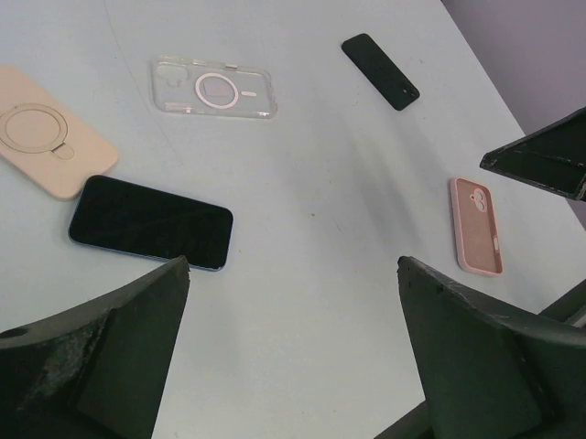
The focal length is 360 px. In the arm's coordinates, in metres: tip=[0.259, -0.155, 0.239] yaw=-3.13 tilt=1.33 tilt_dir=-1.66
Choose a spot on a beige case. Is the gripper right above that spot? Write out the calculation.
Beige case: at (46, 141)
Where the gripper would land: (208, 333)
Error right in the picture ~ -0.176 m
Error up in the picture ~ 0.172 m
Picture right, in the arm's axes = (cos(yaw), sin(yaw)) = (cos(-3.13), sin(-3.13)) = (-1.000, -0.012)
Picture up, in the arm's axes = (-sin(yaw), cos(yaw)) = (0.012, -1.000)
Move = error right * picture right + error up * picture up = -0.176 * (-1.000, -0.012) + 0.172 * (0.012, -1.000) = (0.178, -0.170) m
Goal = tip + move = (0.259, -0.155) + (0.178, -0.170) = (0.437, -0.325) m
Length of the move = sqrt(0.178**2 + (-0.170)**2) = 0.246 m
Lined up (within 0.02 m)? 0.246 >= 0.02, so no
